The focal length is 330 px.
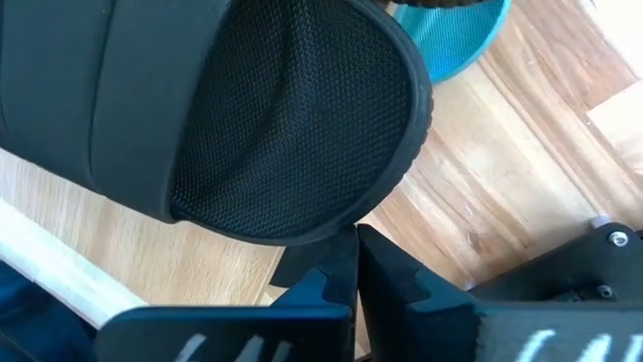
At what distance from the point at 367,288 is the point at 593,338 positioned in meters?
0.055

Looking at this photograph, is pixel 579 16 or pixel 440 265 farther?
pixel 440 265

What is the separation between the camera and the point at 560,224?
0.237 meters

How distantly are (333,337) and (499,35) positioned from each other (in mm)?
250

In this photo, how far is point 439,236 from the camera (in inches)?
10.62

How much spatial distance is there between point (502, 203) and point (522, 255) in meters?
0.045

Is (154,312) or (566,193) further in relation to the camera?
(566,193)

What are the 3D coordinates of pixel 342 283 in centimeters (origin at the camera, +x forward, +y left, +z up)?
(6.6, -0.3, -2.0)

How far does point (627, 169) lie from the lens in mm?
215

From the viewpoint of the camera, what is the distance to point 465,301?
5.8 centimetres

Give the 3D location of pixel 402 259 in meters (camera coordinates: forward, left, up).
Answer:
(0.077, -0.018, -0.019)

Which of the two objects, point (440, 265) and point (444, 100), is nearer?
point (444, 100)

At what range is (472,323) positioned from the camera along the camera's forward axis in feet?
0.121

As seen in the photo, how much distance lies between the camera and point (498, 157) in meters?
0.240

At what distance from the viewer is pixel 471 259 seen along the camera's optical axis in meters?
0.265

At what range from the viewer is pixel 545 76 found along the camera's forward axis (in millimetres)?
218

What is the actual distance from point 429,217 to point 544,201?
0.082 meters

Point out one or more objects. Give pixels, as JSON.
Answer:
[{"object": "black slide", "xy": [251, 120]}]
